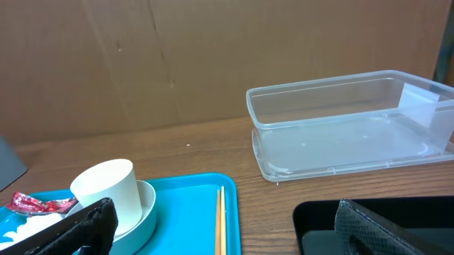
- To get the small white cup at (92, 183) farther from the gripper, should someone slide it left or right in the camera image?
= left
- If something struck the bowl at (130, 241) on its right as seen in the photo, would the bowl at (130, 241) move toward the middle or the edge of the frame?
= the edge
